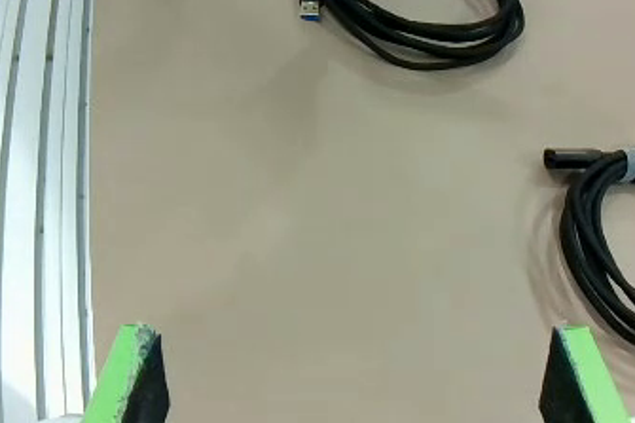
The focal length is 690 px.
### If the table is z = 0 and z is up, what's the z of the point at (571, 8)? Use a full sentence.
Measured up from the table, the point at (571, 8) is at 0mm.

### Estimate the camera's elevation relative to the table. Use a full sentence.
The lens's height over the table is 285mm.

